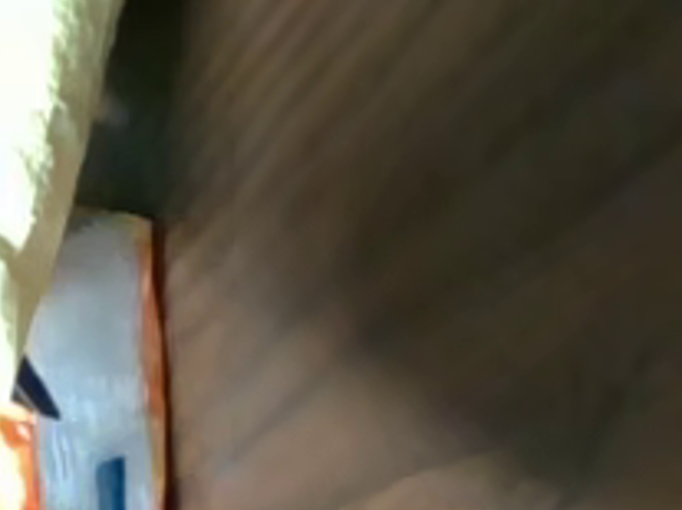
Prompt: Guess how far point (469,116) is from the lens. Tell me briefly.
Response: Close to 114mm.

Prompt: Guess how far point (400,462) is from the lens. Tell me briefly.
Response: Depth: 126mm.

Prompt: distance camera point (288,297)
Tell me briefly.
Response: Looks like 138mm.

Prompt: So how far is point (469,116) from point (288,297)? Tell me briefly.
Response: 37mm or so.

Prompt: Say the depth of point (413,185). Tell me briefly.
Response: It's about 120mm away.

